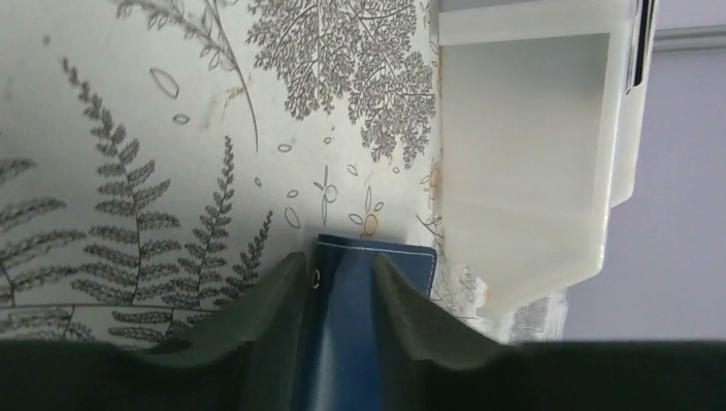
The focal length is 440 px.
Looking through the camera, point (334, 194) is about 0.163 m away.
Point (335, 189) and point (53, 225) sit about 0.094 m from each other.
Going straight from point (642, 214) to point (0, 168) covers 0.782 m.
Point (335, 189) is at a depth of 0.163 m.
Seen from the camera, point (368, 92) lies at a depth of 0.172 m.
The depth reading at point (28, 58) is 0.080 m.
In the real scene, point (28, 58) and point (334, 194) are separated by 0.101 m, point to point.
